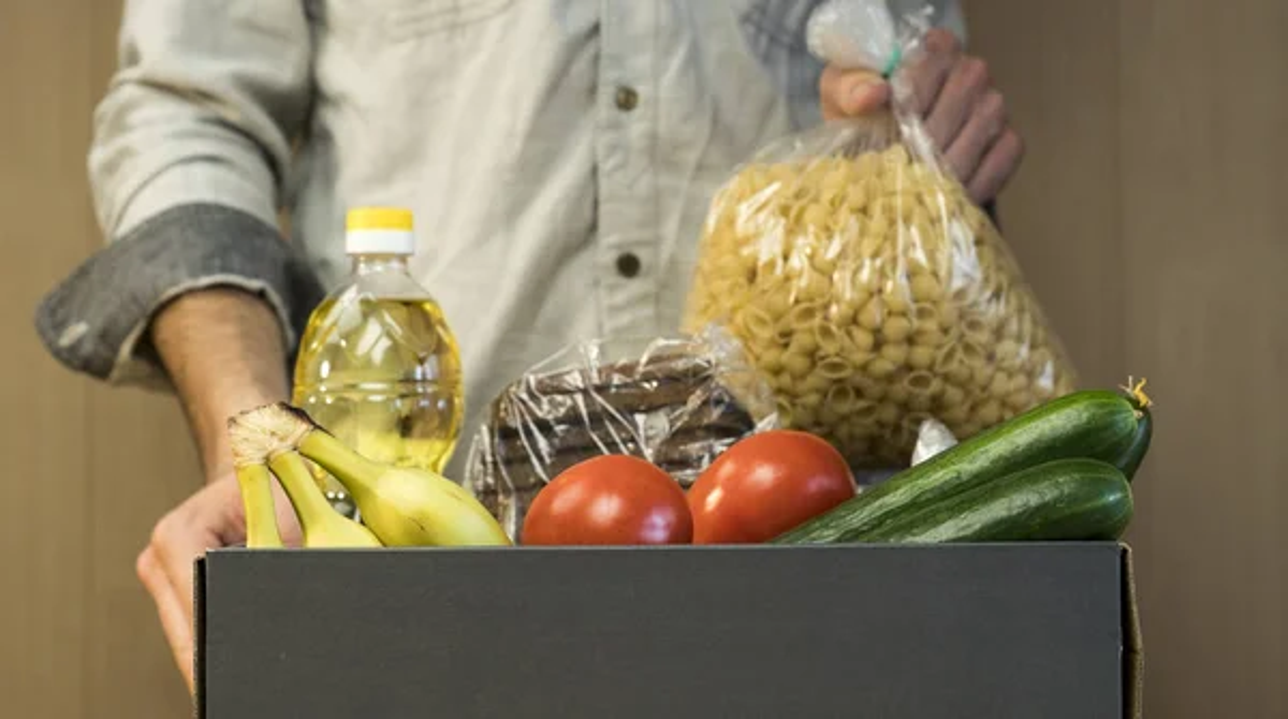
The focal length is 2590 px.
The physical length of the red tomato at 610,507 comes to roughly 7.4 centimeters.
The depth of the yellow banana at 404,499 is 113.9 centimeters.
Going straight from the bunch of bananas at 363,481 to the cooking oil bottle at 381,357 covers 39.5 centimeters.
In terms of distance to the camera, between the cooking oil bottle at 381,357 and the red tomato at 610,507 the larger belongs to the cooking oil bottle.
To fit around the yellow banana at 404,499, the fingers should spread 3.5 centimeters.
